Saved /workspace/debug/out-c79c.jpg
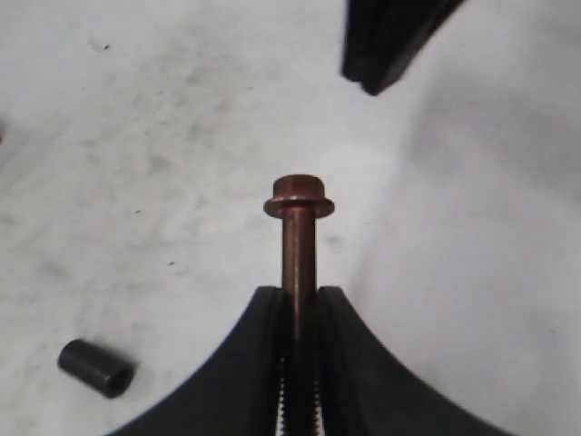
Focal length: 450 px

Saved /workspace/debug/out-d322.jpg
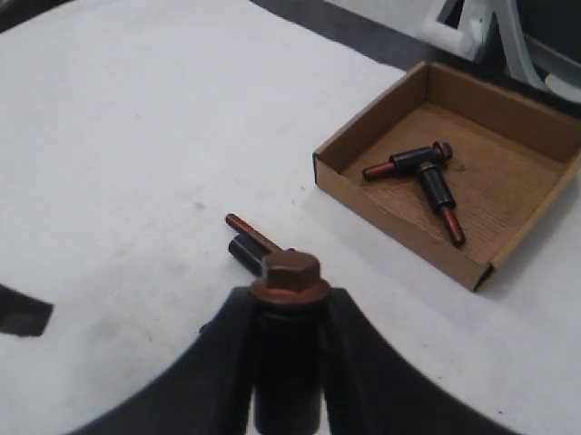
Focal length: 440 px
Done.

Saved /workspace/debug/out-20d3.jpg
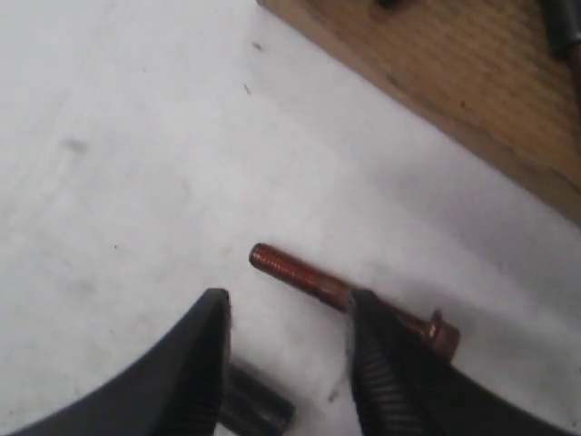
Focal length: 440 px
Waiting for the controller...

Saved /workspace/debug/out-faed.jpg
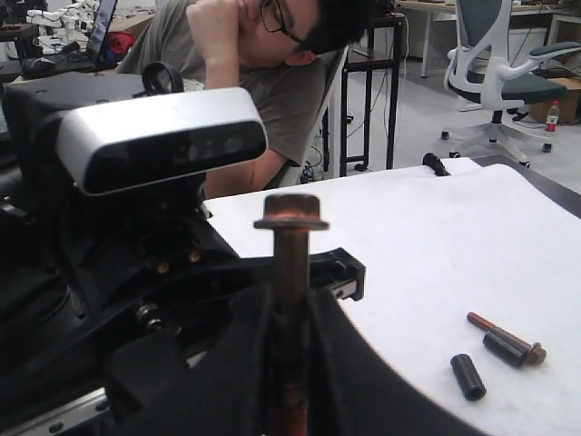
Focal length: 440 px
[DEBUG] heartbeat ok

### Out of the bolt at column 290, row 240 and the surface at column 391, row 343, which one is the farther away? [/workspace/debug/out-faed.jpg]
The surface at column 391, row 343

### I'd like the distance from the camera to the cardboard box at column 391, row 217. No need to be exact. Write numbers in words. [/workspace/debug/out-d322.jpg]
Three hundred fourteen millimetres

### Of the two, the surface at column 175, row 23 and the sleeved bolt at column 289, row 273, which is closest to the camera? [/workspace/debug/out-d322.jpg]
The sleeved bolt at column 289, row 273

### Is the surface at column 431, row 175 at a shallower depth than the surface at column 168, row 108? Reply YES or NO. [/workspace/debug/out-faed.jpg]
NO

